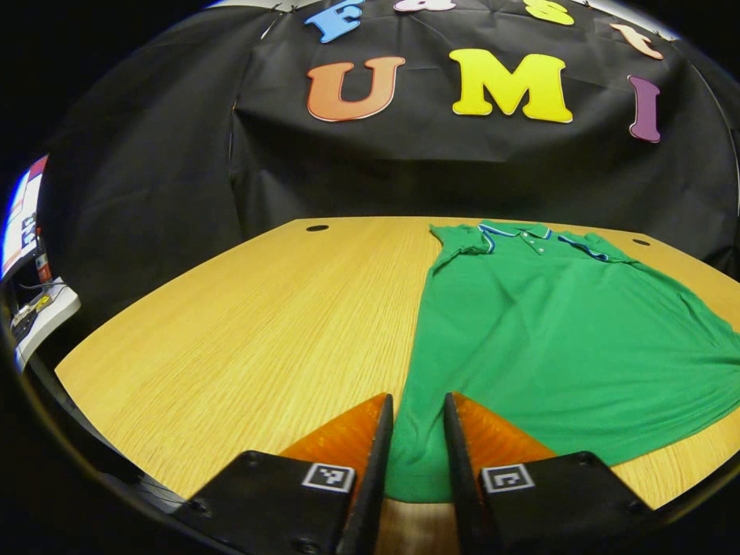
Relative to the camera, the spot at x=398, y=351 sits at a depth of 19.4cm.
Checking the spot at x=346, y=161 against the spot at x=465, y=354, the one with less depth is the spot at x=465, y=354.
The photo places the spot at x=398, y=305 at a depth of 25.7cm.
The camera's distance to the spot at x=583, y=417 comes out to 9.4cm.
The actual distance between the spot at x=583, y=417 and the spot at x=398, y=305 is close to 20.7cm.
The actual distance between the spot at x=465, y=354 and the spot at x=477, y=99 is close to 70.3cm.
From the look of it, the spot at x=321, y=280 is 33.1cm from the camera.
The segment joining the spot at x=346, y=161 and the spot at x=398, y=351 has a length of 65.7cm.
